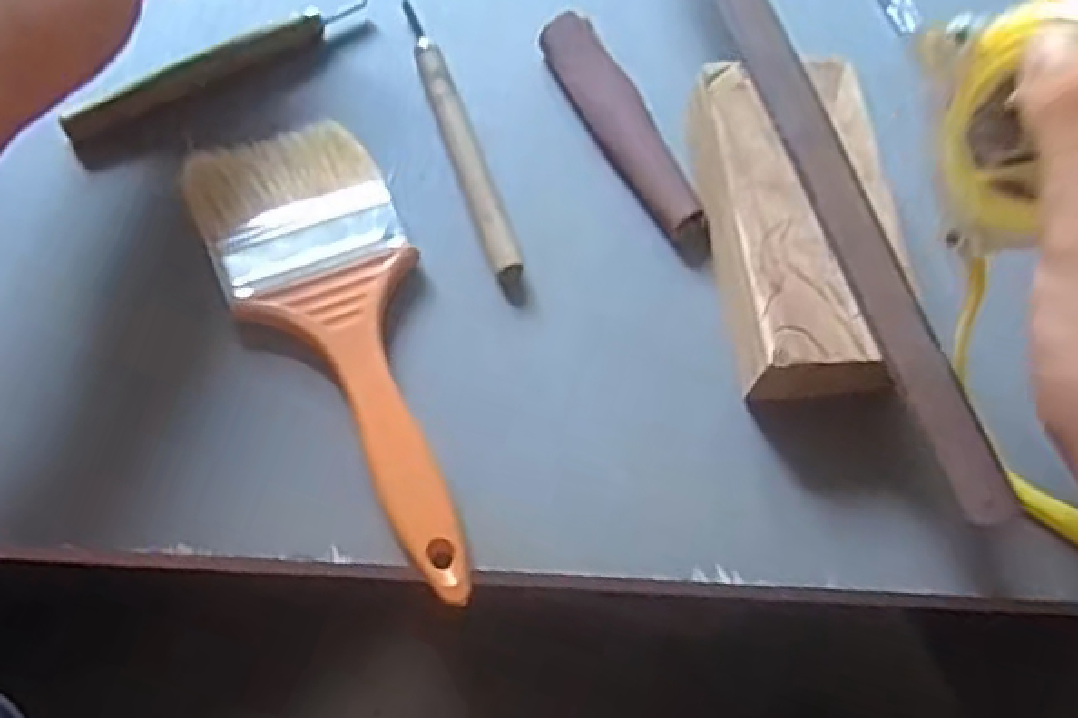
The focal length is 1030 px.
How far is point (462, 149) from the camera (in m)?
0.383
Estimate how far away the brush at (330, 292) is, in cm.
35.9
